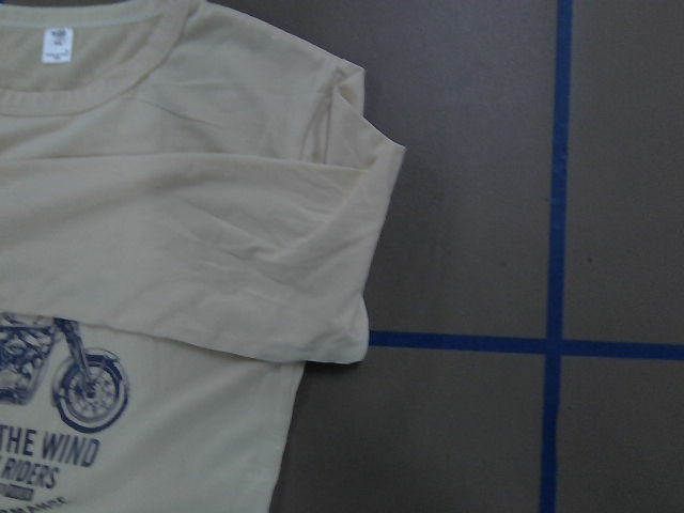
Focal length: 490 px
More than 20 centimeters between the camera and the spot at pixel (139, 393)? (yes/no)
yes
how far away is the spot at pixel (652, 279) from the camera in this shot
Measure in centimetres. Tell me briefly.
Close to 31.6 centimeters.
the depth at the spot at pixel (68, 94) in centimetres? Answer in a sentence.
It's roughly 34.3 centimeters from the lens.
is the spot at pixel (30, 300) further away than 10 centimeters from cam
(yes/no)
yes
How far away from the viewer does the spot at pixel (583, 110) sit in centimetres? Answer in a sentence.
Its depth is about 32.7 centimeters.
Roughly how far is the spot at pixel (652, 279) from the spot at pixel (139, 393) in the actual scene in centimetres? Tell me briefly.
roughly 33.9 centimeters
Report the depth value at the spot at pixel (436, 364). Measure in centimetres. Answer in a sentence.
The depth is 31.7 centimeters.
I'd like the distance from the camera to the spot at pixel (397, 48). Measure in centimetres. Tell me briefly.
33.6 centimeters from the camera.
